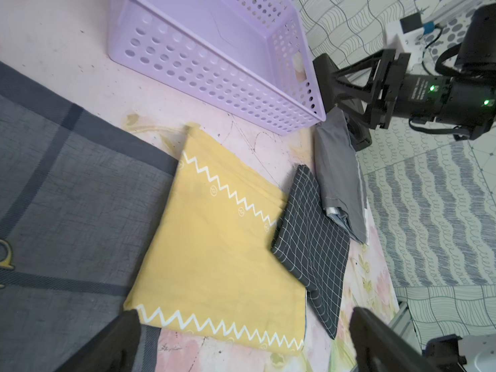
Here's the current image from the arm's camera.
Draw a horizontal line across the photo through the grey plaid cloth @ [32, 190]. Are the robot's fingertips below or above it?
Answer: below
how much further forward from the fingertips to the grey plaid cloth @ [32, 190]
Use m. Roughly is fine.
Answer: 0.08 meters
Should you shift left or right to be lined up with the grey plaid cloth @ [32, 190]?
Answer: left
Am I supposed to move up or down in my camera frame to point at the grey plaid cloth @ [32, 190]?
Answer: up
